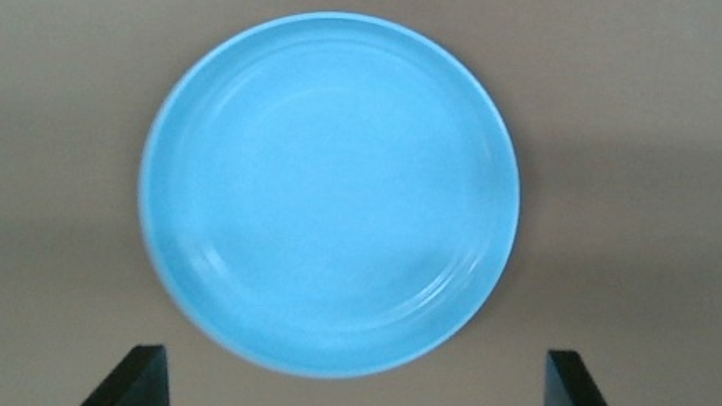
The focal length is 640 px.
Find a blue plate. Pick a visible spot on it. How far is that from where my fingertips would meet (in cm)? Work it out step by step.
Where the fingertips would meet: at (362, 365), depth ≈ 16.4 cm
Blue plate: at (330, 194), depth ≈ 35.6 cm
Ahead = object depth - fingertip depth = 35.6 - 16.4 = 19.2 cm
Right of the fingertips ≈ -3.1 cm
Down from the fingertips ≈ -2.5 cm
Total distance = √(ahead² + right² + down²) = √(19.2² + (-3.1)² + (-2.5)²) = 19.6 cm
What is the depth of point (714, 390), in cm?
38.6
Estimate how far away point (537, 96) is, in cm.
35.5
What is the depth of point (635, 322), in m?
0.38
